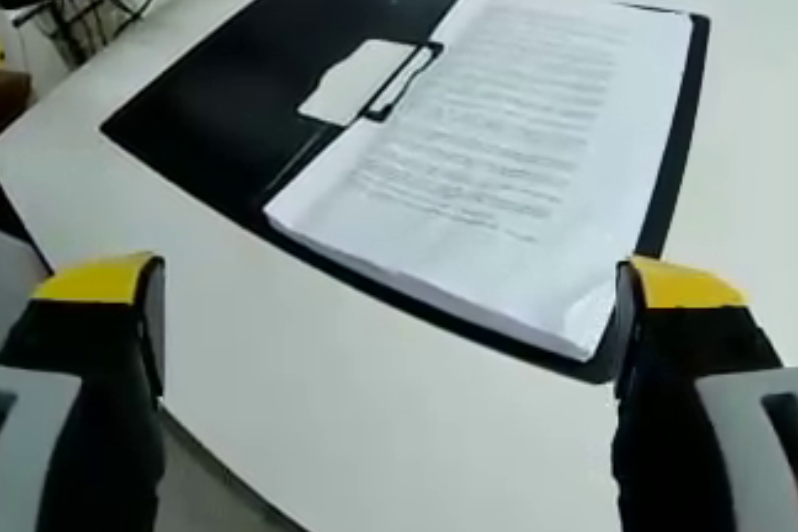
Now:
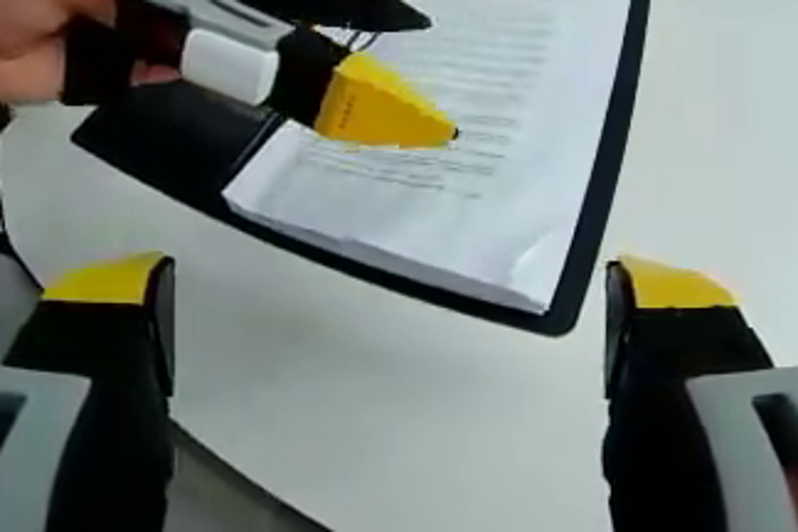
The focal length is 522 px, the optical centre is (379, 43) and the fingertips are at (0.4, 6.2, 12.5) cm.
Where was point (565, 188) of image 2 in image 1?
[617, 239]
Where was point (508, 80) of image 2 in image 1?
[566, 121]
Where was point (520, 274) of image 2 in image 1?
[571, 323]
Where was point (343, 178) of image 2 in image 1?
[392, 206]
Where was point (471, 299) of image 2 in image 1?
[517, 341]
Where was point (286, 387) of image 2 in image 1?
[317, 413]
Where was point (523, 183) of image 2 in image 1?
[577, 231]
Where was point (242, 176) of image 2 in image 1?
[285, 192]
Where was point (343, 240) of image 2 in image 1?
[391, 270]
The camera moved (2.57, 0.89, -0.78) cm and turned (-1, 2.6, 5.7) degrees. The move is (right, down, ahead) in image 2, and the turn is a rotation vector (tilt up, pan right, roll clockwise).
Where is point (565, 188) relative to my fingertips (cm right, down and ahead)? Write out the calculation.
Same point in image 1: (617, 239)
Lens distortion: too large to triangulate
Depth by eye ≈ 25.9 cm
Right of the camera ≈ 9.9 cm
Down from the camera ≈ 7.8 cm
From the fingertips = (right, down, depth) - fingertips = (9.9, 7.8, 25.9) - (0.4, 6.2, 12.5) = (9.5, 1.6, 13.4) cm
Would the fingertips close on that exact spot? no
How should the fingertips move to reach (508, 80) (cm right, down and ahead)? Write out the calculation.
Same point in image 1: (566, 121)
Lens distortion: too large to triangulate
Depth by eye ≈ 34.1 cm
Right of the camera ≈ 8.6 cm
Down from the camera ≈ 2.4 cm
From the fingertips = (right, down, depth) - fingertips = (8.6, 2.4, 34.1) - (0.4, 6.2, 12.5) = (8.2, -3.8, 21.6) cm
Would the fingertips close on that exact spot? no
